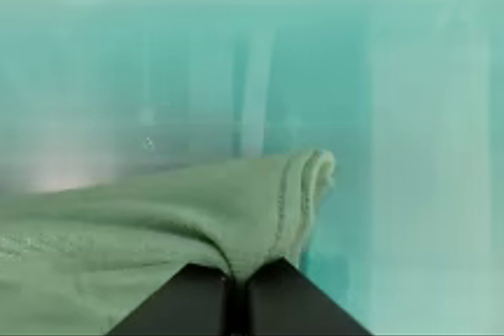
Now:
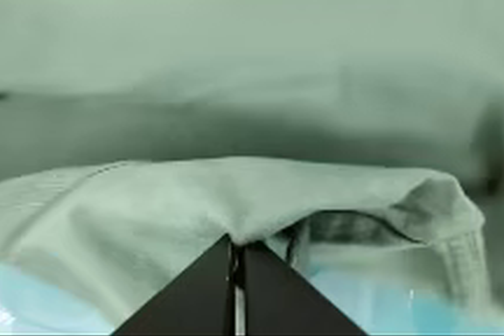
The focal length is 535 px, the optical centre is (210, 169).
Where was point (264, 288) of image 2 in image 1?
on the gripper
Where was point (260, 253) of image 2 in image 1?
on the gripper
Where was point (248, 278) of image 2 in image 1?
on the gripper
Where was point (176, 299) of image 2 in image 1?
on the gripper
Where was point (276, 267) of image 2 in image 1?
on the gripper
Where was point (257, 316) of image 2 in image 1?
on the gripper
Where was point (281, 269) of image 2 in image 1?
on the gripper
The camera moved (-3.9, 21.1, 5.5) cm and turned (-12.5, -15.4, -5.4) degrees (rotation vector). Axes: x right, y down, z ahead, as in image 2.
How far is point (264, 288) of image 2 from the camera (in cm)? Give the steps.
Match in image 1: it moves with the camera, so can't triangulate
Estimated depth ≈ 12.9 cm
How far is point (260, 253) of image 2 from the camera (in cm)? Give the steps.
Match in image 1: it moves with the camera, so can't triangulate
Estimated depth ≈ 14.9 cm
